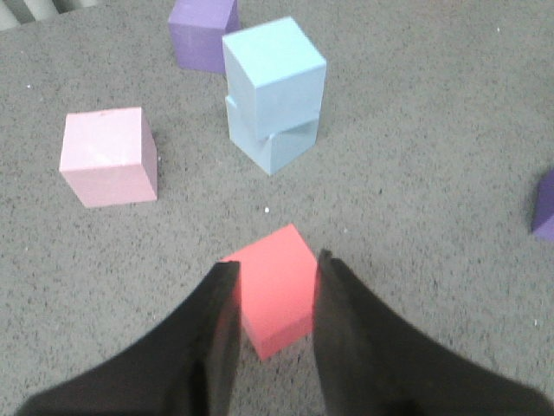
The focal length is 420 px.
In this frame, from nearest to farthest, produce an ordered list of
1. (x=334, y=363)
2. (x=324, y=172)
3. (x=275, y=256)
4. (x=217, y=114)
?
(x=334, y=363), (x=275, y=256), (x=324, y=172), (x=217, y=114)

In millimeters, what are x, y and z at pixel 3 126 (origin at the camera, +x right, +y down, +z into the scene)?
(-274, -62, 427)

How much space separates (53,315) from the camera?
32.9 cm

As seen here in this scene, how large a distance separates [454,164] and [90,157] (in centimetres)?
32.6

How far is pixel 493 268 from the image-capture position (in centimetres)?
35.4

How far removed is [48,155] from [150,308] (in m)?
0.19

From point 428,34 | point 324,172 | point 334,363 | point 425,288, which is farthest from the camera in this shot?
point 428,34

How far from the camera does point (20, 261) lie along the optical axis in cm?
35.2

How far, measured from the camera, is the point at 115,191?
0.36 m

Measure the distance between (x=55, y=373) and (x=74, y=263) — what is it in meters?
0.09

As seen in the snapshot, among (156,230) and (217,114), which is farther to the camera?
(217,114)

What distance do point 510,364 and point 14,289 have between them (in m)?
0.38

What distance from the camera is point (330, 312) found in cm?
10.2

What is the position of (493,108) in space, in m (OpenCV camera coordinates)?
(0.227, -0.084, 0.449)

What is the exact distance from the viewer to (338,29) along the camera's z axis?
0.52 meters

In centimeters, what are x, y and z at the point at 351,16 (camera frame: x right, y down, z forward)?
(9.1, -21.4, 53.0)

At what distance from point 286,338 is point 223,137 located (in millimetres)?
211

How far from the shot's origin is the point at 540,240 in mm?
368

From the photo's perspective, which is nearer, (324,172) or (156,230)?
(156,230)

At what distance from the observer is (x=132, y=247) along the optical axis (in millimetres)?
360

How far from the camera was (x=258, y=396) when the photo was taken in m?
0.30

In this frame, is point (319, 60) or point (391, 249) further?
point (391, 249)

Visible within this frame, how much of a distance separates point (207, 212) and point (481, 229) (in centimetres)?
24.1
